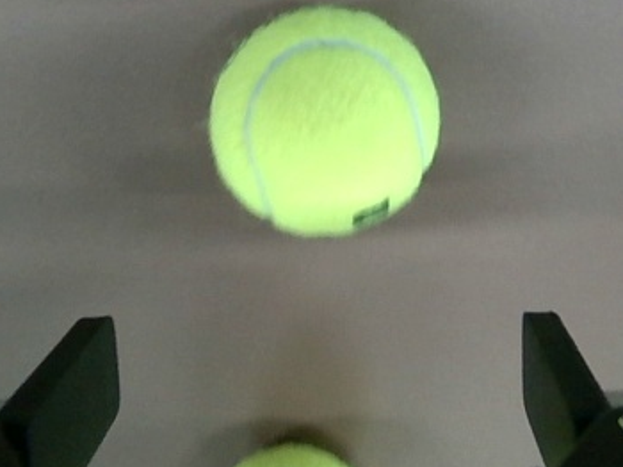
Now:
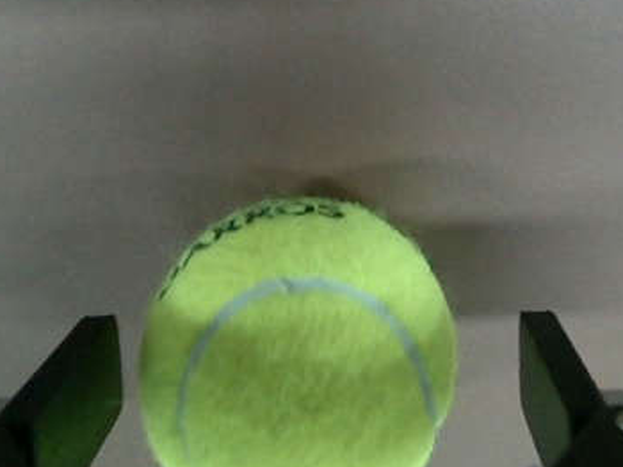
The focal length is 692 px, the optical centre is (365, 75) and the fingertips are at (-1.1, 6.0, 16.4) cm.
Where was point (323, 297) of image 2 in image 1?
[346, 50]
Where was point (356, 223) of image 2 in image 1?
[368, 16]
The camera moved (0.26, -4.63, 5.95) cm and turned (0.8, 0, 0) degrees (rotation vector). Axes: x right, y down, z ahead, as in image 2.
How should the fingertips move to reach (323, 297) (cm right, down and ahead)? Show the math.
Match in image 1: (346, 50)
Lens distortion: small
Corrected for the turn = (346, 50) rotated by (-0.8, 0, 0) degrees = (346, 60)
Shift in y = 60 - 297 = -237 px
Pixels from centre = 60 - 75 = -15 px
Depth = (focal length * move down - pixels from centre * move ahead) / shift = (692 * (-4.63) - (-15) * 5.95) / (-237) = (-3203.96 - (-89.25)) / (-237) = -3114.71 / (-237) = 13.1 cm
Right of the camera = (x - centre x) * depth / focal length = (323 - 365) * 13.1 / 692 = -0.8 cm
Down from the camera = (y - centre y) * depth / focal length = (297 - 75) * 13.1 / 692 = 4.2 cm
From the fingertips = (right, down, depth) - fingertips = (-0.8, 4.2, 13.1) - (-1.1, 6.0, 16.4) = (0.3, -1.8, -3.3) cm
Is that point where the fingertips would close? no
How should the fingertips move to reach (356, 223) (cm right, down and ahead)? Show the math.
Match in image 1: (368, 16)
Lens distortion: small
Corrected for the turn = (368, 16) rotated by (-0.8, 0, 0) degrees = (368, 26)
Shift in y = 26 - 223 = -197 px
Pixels from centre = 26 - 75 = -49 px
Depth = (focal length * move down - pixels from centre * move ahead) / shift = (692 * (-4.63) - (-49) * 5.95) / (-197) = (-3203.96 - (-291.55)) / (-197) = -2912.41 / (-197) = 14.8 cm
Right of the camera = (x - centre x) * depth / focal length = (356 - 365) * 14.8 / 692 = -0.2 cm
Down from the camera = (y - centre y) * depth / focal length = (223 - 75) * 14.8 / 692 = 3.2 cm
From the fingertips = (right, down, depth) - fingertips = (-0.2, 3.2, 14.8) - (-1.1, 6.0, 16.4) = (0.9, -2.8, -1.6) cm
Is that point where the fingertips would close? no
